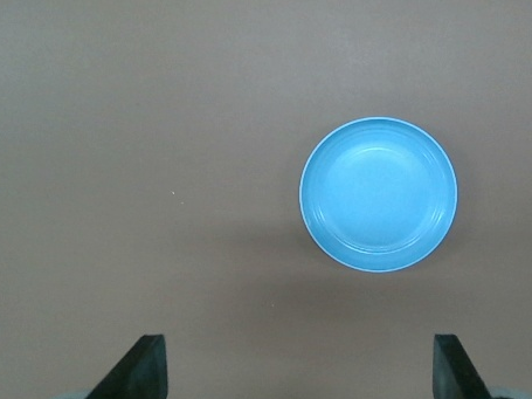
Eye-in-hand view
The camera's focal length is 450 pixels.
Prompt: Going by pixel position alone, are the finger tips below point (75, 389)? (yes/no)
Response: No.

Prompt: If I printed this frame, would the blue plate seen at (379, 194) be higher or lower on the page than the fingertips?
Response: Higher.

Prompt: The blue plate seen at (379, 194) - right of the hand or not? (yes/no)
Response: Yes.

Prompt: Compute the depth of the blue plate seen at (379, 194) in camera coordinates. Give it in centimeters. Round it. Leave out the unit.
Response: 59

